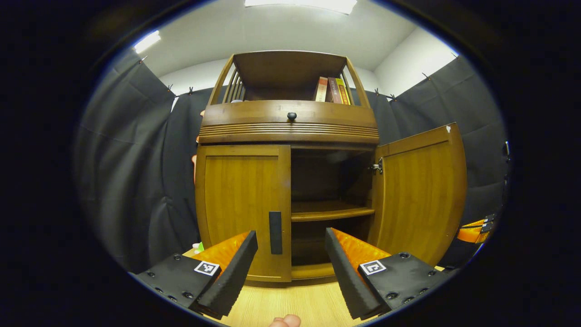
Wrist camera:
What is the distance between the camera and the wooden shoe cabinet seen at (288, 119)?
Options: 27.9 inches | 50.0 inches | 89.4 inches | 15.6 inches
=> 15.6 inches
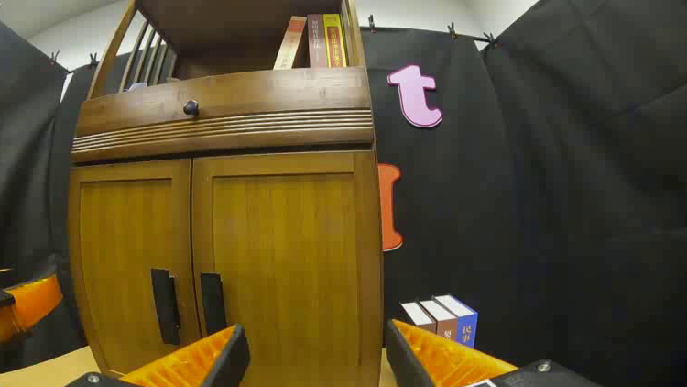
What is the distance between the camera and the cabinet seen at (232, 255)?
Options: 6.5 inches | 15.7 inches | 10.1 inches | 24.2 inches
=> 15.7 inches
